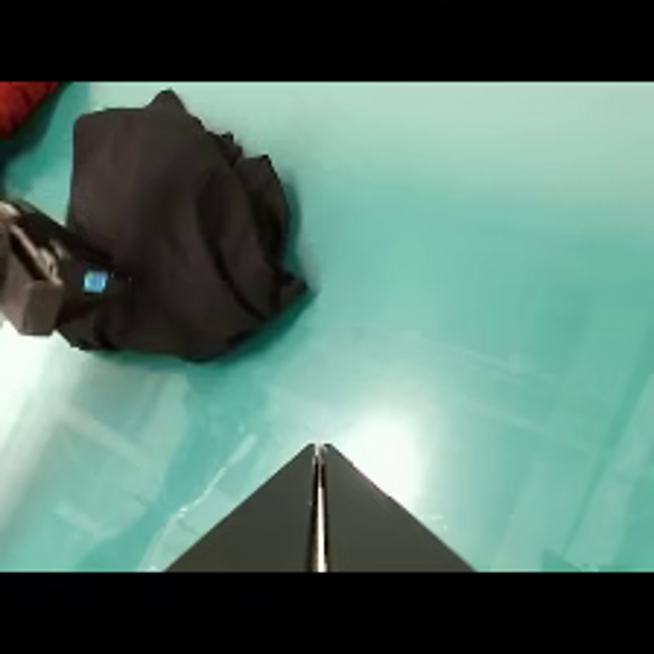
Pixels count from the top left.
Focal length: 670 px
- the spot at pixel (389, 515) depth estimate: 126 millimeters
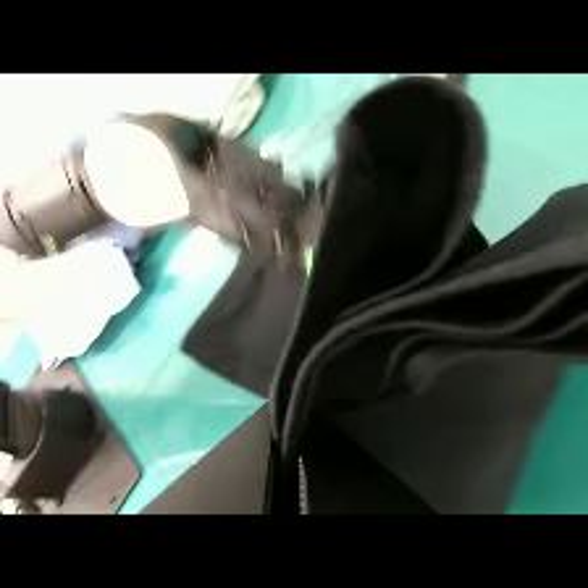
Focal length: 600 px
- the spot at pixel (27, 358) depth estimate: 906 millimeters
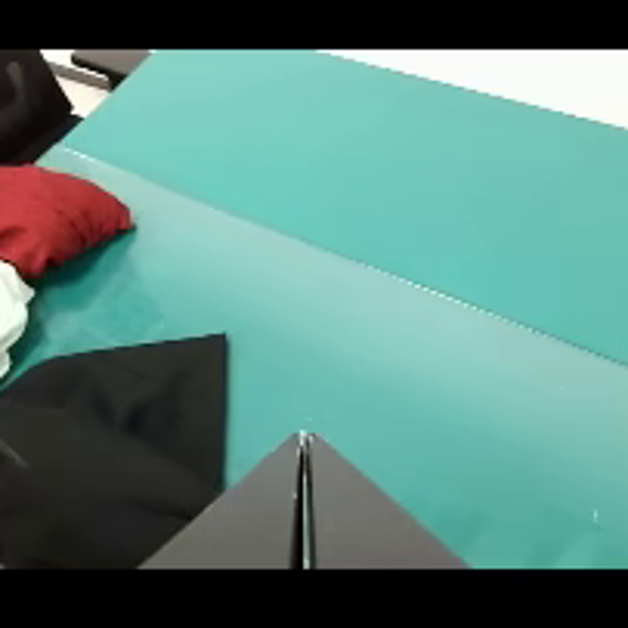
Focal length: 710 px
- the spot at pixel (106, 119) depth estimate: 1073 millimeters
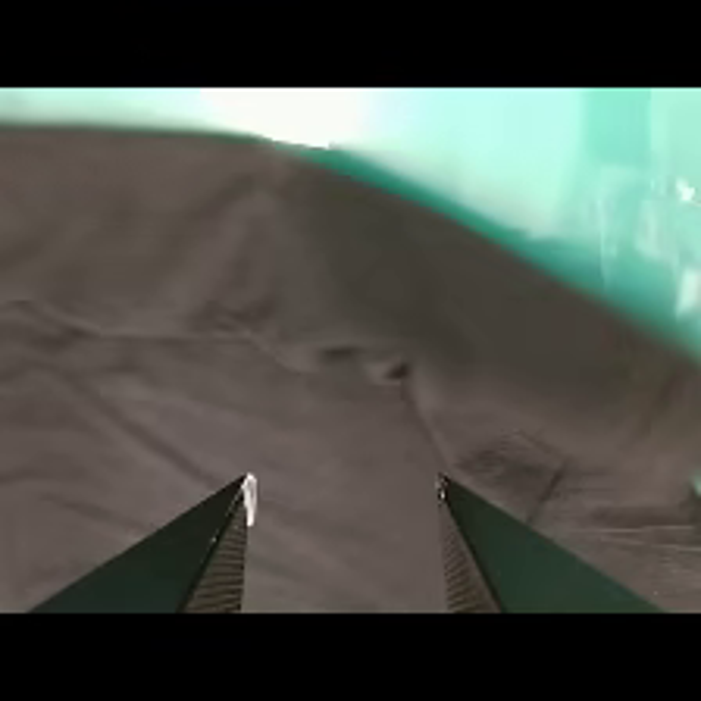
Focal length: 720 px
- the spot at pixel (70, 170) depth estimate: 314 millimeters
